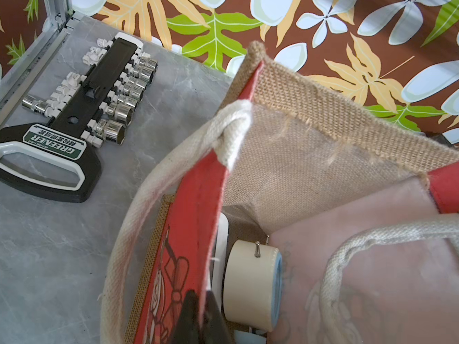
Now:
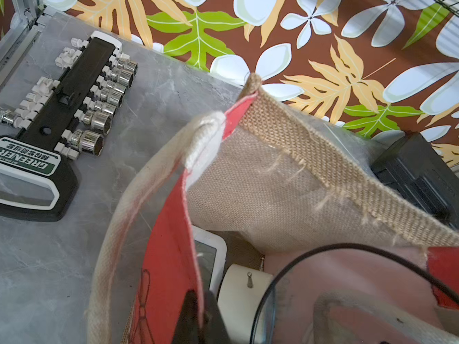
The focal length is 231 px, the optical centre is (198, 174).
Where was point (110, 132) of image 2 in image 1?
[131, 124]
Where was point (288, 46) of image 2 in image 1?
[303, 45]
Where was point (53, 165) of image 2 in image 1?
[80, 150]
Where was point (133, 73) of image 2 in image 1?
[154, 71]
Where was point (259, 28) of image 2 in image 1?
[275, 28]
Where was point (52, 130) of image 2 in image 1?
[79, 119]
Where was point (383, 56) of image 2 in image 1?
[401, 54]
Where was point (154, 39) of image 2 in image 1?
[173, 41]
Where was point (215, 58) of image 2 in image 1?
[231, 58]
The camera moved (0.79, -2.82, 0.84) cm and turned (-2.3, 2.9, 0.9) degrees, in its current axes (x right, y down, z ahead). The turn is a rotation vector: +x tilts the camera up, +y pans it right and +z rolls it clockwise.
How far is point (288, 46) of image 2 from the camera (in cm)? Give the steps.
In image 1: (303, 45)
Lens distortion: small, but non-square pixels can throw off triangulation
Estimated depth: about 46.6 cm
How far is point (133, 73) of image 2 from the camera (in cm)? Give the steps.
In image 1: (154, 71)
Lens distortion: small, but non-square pixels can throw off triangulation
Estimated depth: about 40.0 cm
